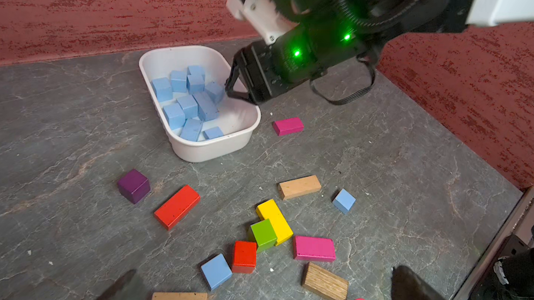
Operator: Would a small rightward step of the gripper, as seen by the wrist camera, shrink its side-to-side gap to the small blue block at x=216, y=270?
Robot: no
Operator: If this photo were rotated 90 degrees clockwise, would the brown block at x=326, y=284 end up above or below the small blue block at x=216, y=270?
Robot: below
